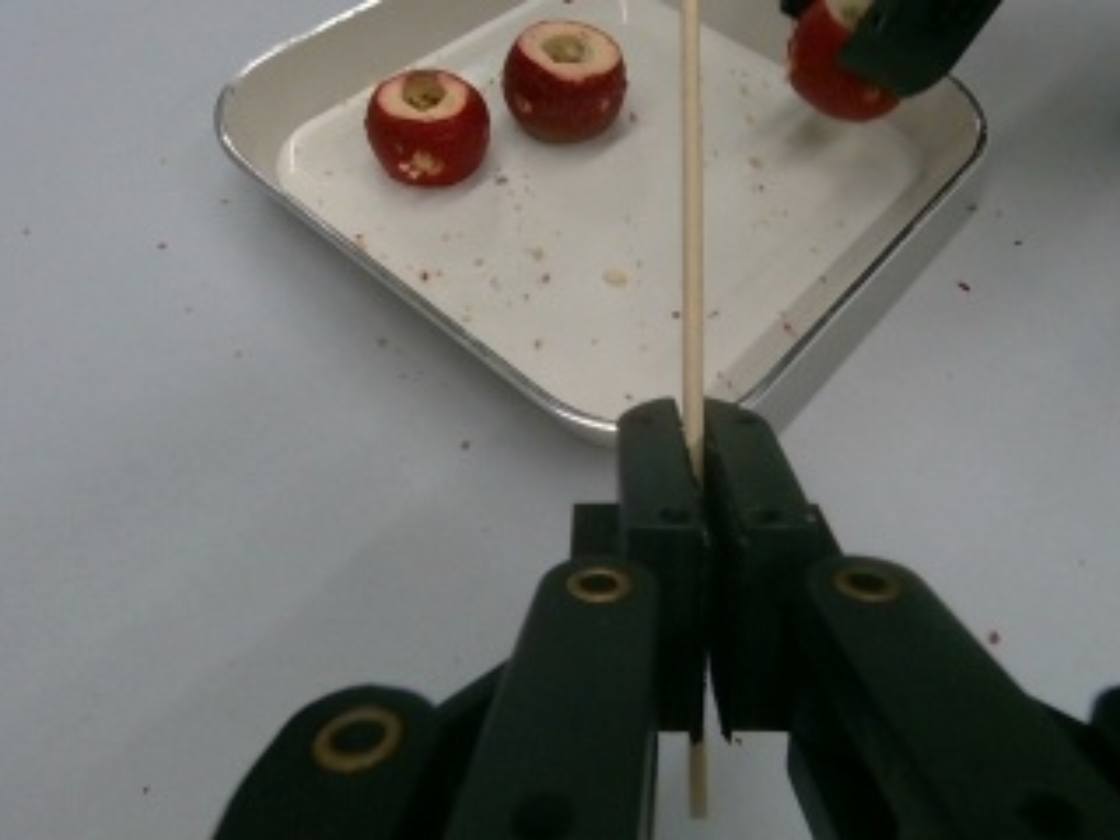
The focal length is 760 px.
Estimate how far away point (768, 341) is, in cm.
17.0
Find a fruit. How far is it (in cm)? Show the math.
Pixel: (428, 120)
Edges: (365, 127), (488, 127)
Size in pixels = 488 - 365 = 123 px
True size ≈ 2.9 cm
Distance = focal length · true size / size in pixels = 760 · 2.9 / 123 = 17.9 cm
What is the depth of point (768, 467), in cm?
8.5
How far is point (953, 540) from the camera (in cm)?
15.0
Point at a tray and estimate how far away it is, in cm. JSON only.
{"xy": [530, 253], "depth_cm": 18.0}
